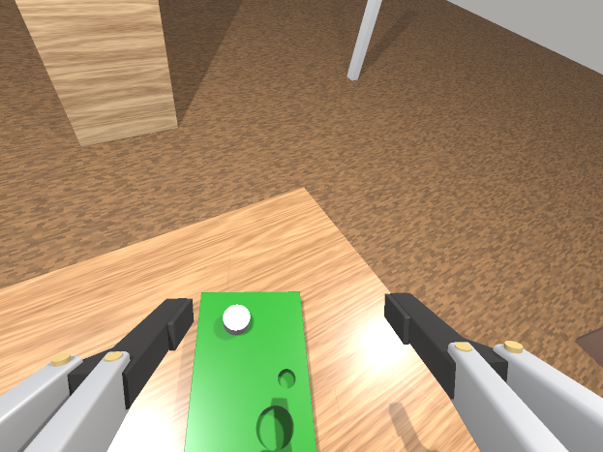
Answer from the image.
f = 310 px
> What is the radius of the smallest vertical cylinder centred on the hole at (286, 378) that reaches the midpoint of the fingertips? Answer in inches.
1.2
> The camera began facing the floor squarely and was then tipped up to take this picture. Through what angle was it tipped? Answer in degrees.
40
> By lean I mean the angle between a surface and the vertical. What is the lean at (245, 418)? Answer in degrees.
90
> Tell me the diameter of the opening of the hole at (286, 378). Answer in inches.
0.7
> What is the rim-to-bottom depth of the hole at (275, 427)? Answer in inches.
0.5
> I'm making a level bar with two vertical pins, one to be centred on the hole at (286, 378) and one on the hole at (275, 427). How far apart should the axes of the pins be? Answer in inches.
1.7
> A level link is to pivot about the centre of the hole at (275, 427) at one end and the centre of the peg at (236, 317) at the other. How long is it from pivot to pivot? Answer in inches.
4.2
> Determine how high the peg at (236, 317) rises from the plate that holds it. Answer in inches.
0.6
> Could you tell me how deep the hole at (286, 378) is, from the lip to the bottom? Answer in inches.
0.5
